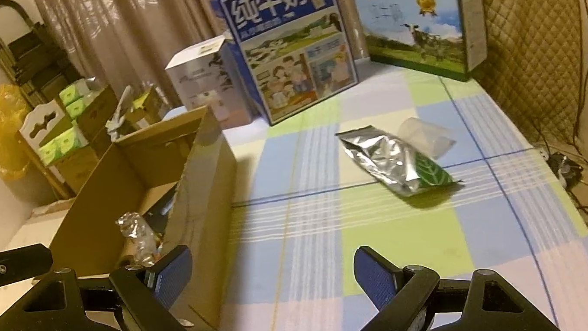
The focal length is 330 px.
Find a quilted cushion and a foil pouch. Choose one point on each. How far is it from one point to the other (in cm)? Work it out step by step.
Quilted cushion: pixel (529, 72), depth ~ 63.5 cm
Foil pouch: pixel (383, 154), depth ~ 43.0 cm
Gap in the image plane ~ 58.7 cm
Depth gap = 63.5 - 43.0 = 20.5 cm
Total distance = sqrt(gap in the image plane**2 + depth gap**2) = sqrt(58.7**2 + 20.5**2) = 62.2 cm
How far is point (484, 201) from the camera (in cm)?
34.5
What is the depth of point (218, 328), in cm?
34.5
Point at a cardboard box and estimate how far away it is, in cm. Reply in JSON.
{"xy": [421, 21], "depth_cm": 54.8}
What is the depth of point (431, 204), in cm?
37.8
